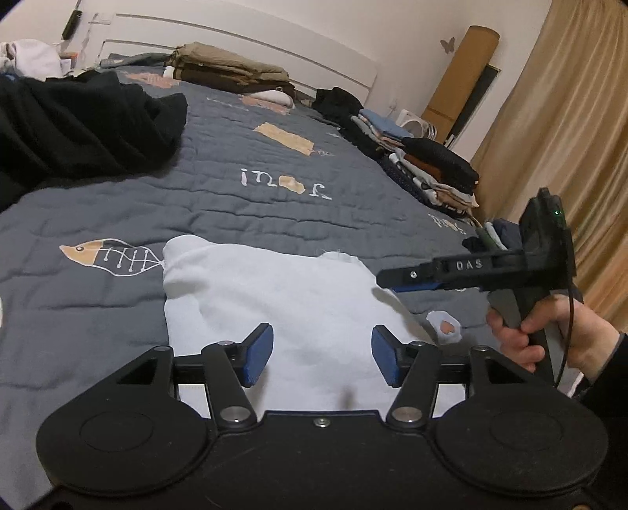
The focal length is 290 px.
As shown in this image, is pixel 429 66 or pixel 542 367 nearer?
pixel 542 367

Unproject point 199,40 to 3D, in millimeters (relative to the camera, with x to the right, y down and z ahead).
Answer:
(-673, -1200, 1179)

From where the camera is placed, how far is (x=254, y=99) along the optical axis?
123.0 cm

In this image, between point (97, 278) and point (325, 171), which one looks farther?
point (325, 171)

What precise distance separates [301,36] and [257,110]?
0.801m

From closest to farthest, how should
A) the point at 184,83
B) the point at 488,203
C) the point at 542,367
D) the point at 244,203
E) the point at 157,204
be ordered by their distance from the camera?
the point at 542,367, the point at 157,204, the point at 244,203, the point at 184,83, the point at 488,203

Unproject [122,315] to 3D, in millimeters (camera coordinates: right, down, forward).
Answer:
(-165, 48, 199)

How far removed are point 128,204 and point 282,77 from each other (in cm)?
139.9

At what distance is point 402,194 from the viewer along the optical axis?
2.840ft

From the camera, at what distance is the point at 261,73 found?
4.106 feet

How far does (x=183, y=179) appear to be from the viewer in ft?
1.340

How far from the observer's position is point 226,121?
0.778 meters

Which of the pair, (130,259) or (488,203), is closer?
(130,259)

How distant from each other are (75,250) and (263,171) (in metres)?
0.407

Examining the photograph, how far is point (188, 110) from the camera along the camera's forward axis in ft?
2.430

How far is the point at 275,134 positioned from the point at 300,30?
1080 millimetres

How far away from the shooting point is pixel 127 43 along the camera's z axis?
1.003 metres

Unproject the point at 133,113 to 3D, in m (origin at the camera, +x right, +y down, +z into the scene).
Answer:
(-0.243, -0.186, 0.286)

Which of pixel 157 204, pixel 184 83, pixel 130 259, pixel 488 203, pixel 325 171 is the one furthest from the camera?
pixel 488 203

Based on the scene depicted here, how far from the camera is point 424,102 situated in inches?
78.07

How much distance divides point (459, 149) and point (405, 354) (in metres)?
2.144

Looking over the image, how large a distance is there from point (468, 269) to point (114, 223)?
0.362m

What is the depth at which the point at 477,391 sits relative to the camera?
2.53 inches
